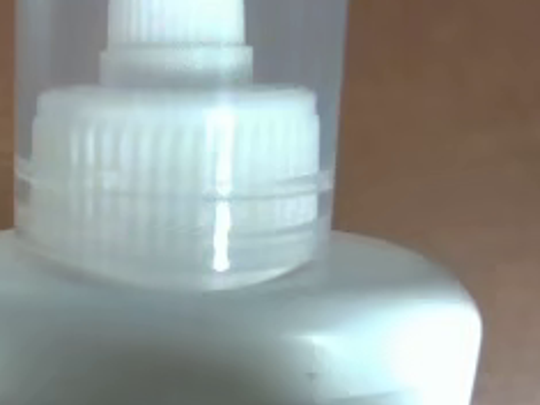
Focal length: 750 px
### Verify: point (274, 256) has smaller depth from the camera than point (444, 182). Yes or no?
yes

### Verify: point (355, 182) has smaller depth from the camera than point (219, 171). Yes or no?
no

### Verify: point (49, 350) has smaller depth from the camera than point (474, 226). Yes or no?
yes

### What distance separates point (28, 44) from the camera?
35.0 centimetres

### What's the length of the vector from point (474, 226) to point (28, 44)?
22.2 centimetres

